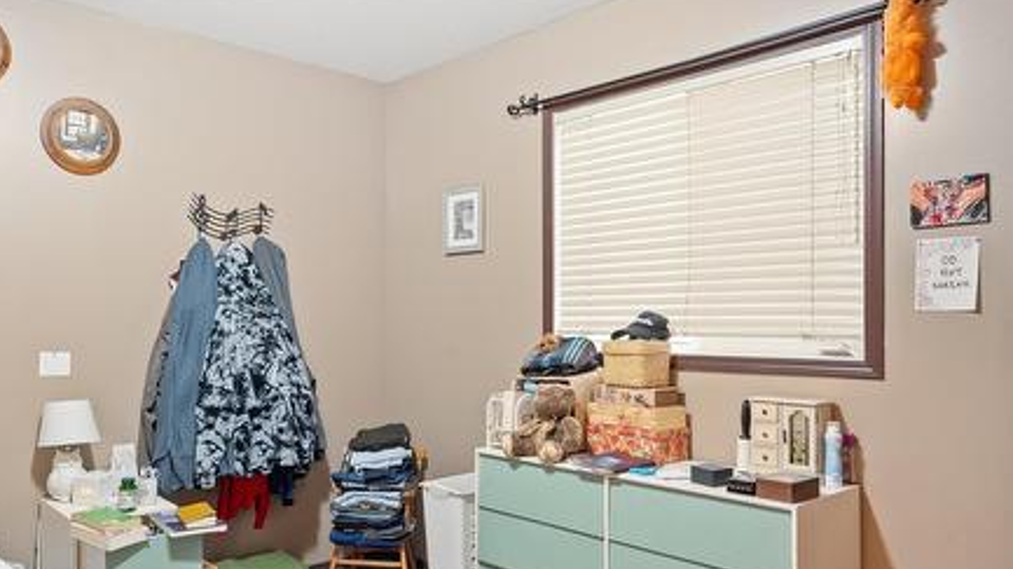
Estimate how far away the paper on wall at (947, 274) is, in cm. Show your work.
Opposite edges: (947, 236), (947, 312)
Actual size ≈ 22.4 cm
Apparent size = 312 - 236 = 76 px
Focal length ≈ 770 px
Depth = focal length · actual size / apparent size = 770 · 22.4 / 76 = 226.9 cm
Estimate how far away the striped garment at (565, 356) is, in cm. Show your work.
Opposite edges: (523, 361), (601, 359)
Actual size ≈ 31.1 cm
Apparent size = √((601 - 523)² + (361 - 359)²) = 78 px
Depth = focal length · actual size / apparent size = 770 · 31.1 / 78 = 307.0 cm
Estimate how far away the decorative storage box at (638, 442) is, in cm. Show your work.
Opposite edges: (587, 441), (691, 437)
Actual size ≈ 37.9 cm
Apparent size = √((691 - 587)² + (441 - 437)²) = 104 px
Depth = focal length · actual size / apparent size = 770 · 37.9 / 104 = 280.6 cm
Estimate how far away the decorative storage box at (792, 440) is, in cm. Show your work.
Opposite edges: (749, 416), (838, 416)
Actual size ≈ 28.6 cm
Apparent size = 838 - 749 = 89 px
Depth = focal length · actual size / apparent size = 770 · 28.6 / 89 = 247.4 cm
